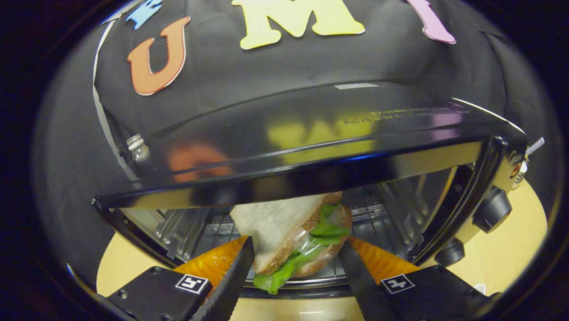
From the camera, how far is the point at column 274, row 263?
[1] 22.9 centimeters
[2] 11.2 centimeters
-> [2]
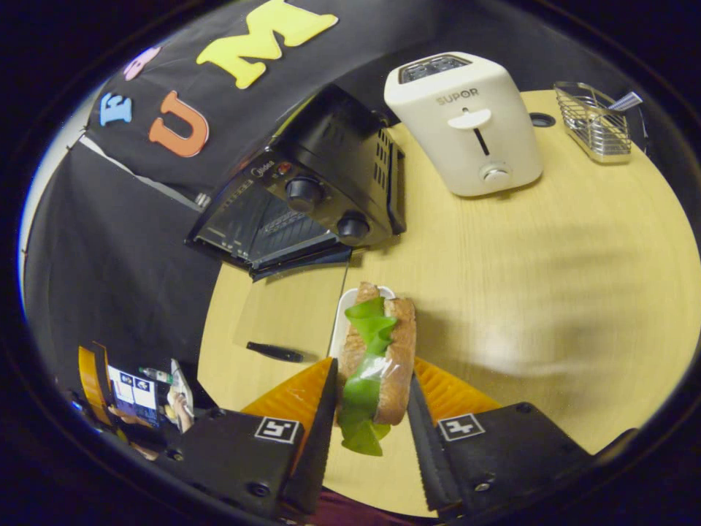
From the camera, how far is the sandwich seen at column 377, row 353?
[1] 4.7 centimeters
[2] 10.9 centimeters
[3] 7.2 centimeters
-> [2]
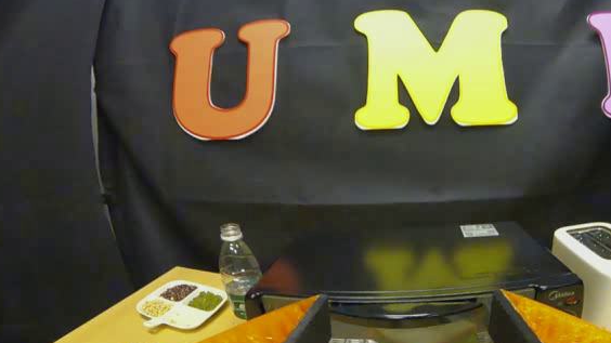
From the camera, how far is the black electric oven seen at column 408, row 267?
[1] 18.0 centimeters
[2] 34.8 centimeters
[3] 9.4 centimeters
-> [2]
